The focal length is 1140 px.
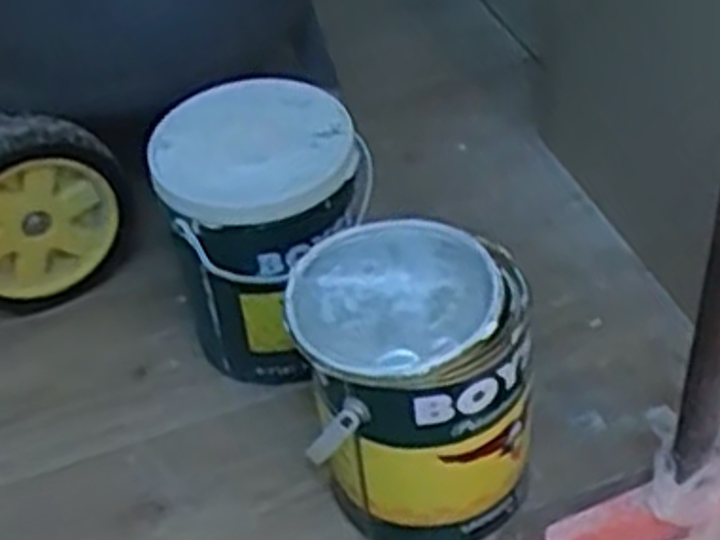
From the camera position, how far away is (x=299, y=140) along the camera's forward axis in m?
0.938

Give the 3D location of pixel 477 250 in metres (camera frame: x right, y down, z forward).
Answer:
(0.084, -0.014, 0.822)

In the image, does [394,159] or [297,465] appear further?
[394,159]

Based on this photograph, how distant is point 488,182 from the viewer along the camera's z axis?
1194 millimetres

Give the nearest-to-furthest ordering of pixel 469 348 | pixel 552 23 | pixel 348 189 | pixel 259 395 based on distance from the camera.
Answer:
pixel 469 348 → pixel 348 189 → pixel 259 395 → pixel 552 23

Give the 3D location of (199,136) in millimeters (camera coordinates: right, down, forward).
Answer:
(-134, -111, 956)

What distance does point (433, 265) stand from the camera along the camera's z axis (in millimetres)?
824

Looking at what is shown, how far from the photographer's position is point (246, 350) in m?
1.033

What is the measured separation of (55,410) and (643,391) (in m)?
0.534

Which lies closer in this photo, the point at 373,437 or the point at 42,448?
the point at 373,437

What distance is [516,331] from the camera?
31.39 inches

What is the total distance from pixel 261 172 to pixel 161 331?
0.981 ft

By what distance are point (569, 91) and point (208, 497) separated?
0.621 metres

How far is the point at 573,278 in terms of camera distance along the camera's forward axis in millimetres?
1125

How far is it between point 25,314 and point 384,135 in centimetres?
44.6

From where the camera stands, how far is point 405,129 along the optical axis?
4.303ft

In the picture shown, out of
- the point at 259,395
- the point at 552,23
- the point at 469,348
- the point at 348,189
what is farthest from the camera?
the point at 552,23

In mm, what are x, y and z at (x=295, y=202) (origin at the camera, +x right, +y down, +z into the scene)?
(-52, -54, 925)

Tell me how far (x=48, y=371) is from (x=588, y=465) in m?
0.519

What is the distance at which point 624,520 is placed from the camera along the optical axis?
0.838 metres

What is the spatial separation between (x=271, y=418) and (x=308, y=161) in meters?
0.245

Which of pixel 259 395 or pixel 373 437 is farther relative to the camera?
pixel 259 395

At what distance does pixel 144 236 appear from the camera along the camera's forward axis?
1.131 m
